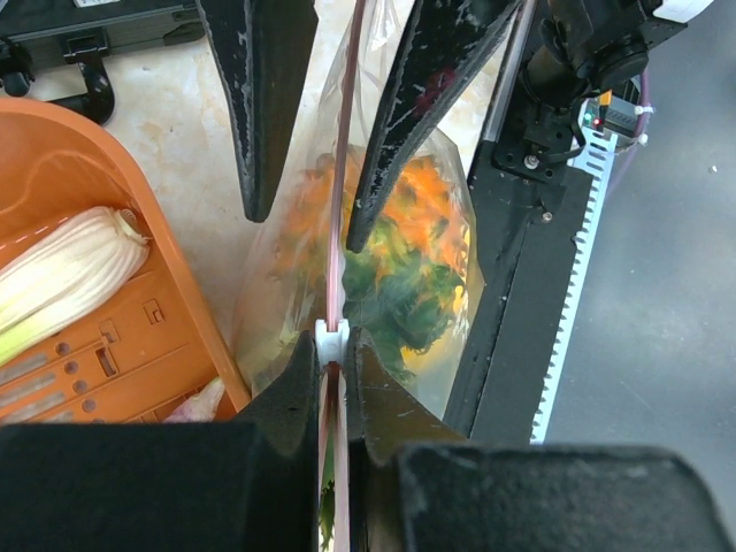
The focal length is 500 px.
Prompt: Tell me the distance from the viewpoint to the surface at (181, 382). A rough figure will do.
Response: I'd say 37 centimeters.

Prompt: Find the depth of the surface at (536, 77). A rough figure will do.
Response: About 46 centimeters from the camera.

Prompt: Give me the range from the camera to the surface at (135, 428). A rough figure will do.
Response: I'd say 3 centimeters.

Prompt: Quick one: depth of the surface at (730, 468)? A rough figure will do.
Response: It's roughly 47 centimeters from the lens.

Prompt: Are the camera and the surface at (726, 369) separated by more than 100 centimeters?
Response: nope

Prompt: How far from the camera would you say the surface at (589, 167) is? A rough figure will do.
Response: About 49 centimeters from the camera.

